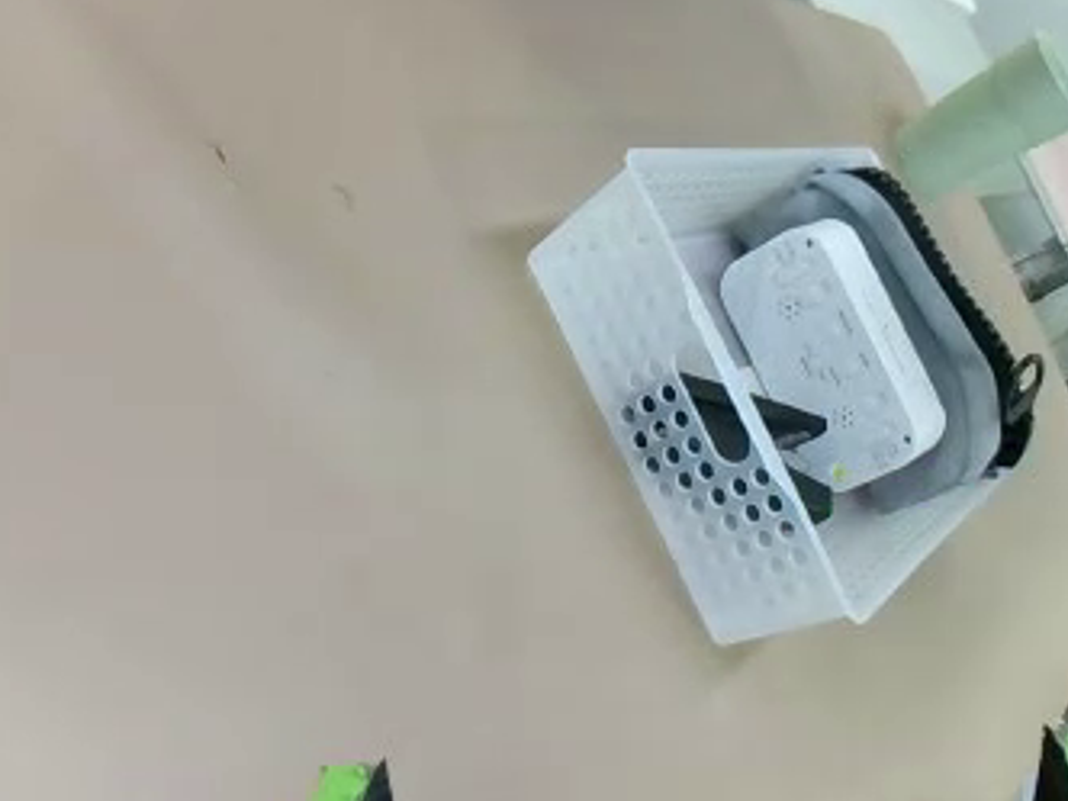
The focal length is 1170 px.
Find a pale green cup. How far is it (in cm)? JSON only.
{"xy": [1002, 114], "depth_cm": 91.4}
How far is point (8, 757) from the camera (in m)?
0.263
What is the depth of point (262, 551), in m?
0.350
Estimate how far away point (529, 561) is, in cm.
43.7
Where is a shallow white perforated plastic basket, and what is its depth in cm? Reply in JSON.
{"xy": [632, 268], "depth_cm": 47.5}
